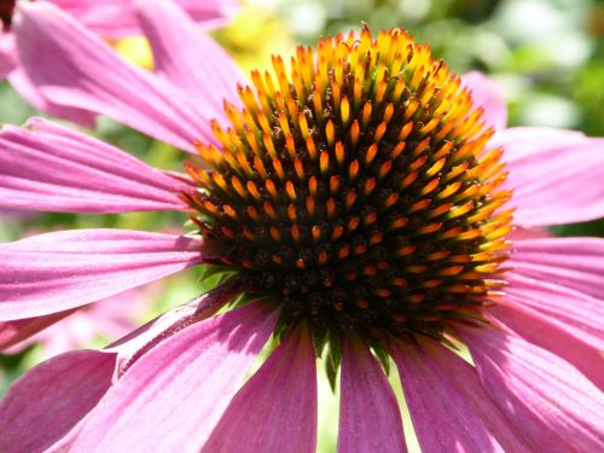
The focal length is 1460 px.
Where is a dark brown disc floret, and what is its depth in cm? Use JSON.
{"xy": [359, 191], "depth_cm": 14.4}
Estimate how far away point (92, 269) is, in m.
0.137
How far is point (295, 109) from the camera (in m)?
0.148
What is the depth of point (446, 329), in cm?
14.5
